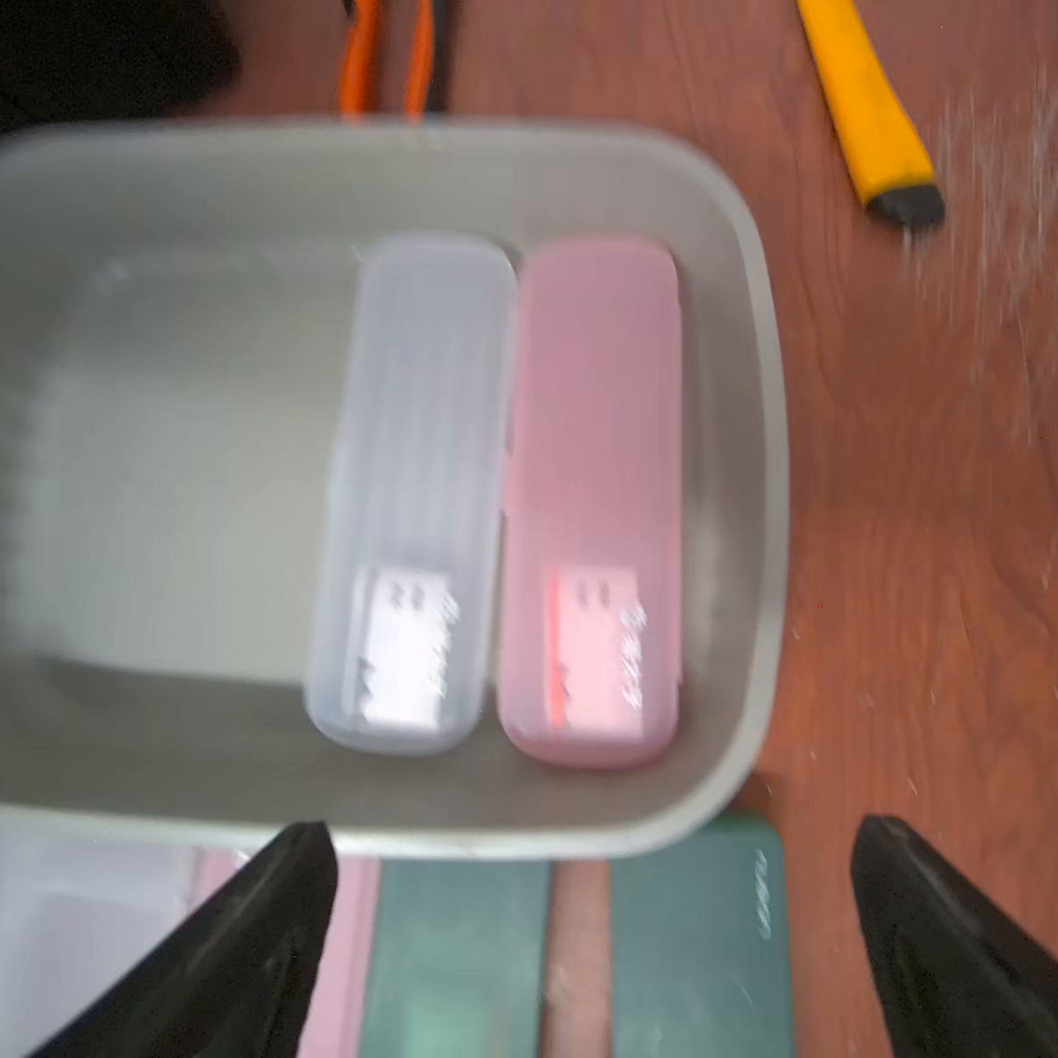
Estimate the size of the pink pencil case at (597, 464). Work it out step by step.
Real size ≈ 20.5 cm
Edge pixels: (585, 766), (607, 236)
Apparent size = √((607 − 585)² + (766 − 236)²) = 530 px
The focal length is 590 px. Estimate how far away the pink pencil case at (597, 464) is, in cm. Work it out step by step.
Distance from the camera = focal length × real size / apparent size = 590 × 20.5 / 530 = 22.8 cm
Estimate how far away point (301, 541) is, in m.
0.273
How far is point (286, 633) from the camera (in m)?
0.267
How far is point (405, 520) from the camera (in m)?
0.260
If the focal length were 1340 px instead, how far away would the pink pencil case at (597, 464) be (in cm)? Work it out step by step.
Distance from the camera = focal length × real size / apparent size = 1340 × 20.5 / 530 = 51.8 cm
